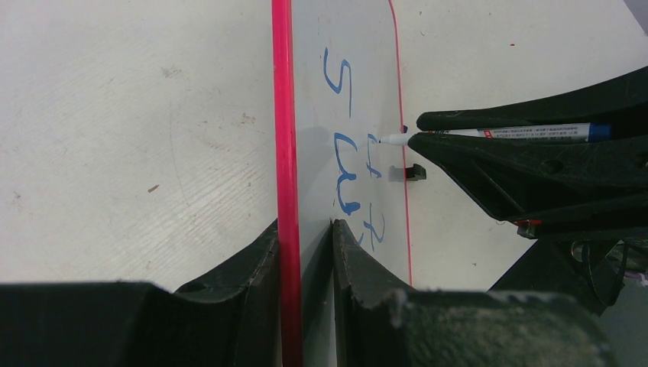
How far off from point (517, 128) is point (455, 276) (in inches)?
10.94

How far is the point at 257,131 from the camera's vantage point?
37.8 centimetres

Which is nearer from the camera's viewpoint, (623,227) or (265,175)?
(623,227)

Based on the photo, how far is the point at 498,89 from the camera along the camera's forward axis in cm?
45.1

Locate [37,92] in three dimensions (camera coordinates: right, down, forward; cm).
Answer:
(-29.2, -9.8, 33.5)

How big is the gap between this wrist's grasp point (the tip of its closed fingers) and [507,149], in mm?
115

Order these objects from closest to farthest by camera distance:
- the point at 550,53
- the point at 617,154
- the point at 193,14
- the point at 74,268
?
1. the point at 617,154
2. the point at 74,268
3. the point at 193,14
4. the point at 550,53

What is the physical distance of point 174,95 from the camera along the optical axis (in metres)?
0.362

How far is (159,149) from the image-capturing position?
35.4 cm

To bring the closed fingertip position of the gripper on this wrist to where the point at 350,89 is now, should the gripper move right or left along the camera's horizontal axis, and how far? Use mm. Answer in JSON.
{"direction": "right", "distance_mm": 21}

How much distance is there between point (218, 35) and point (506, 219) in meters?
0.350

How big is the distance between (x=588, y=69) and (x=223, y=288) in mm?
620

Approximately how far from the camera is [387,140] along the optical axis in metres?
0.288

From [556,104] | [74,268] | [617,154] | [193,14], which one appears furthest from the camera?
[193,14]

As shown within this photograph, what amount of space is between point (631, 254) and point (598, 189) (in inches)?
17.62

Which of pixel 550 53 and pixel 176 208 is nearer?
pixel 176 208

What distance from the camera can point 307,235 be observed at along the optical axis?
0.400 feet

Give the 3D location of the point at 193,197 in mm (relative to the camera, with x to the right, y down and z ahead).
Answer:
(-139, 11, 357)

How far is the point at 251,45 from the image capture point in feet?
1.263

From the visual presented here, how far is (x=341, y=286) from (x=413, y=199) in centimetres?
34.0

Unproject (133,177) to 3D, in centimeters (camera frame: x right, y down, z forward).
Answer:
(-19.9, -1.1, 34.6)

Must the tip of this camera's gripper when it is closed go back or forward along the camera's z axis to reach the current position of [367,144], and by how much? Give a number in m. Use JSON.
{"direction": "forward", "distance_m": 0.072}

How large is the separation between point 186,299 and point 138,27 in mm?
415

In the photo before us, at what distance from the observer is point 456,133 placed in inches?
8.13

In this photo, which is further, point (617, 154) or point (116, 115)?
point (116, 115)

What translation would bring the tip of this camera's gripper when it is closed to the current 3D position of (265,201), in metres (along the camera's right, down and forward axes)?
(-0.059, -0.001, 0.223)

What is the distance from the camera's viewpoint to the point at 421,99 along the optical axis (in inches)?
16.74
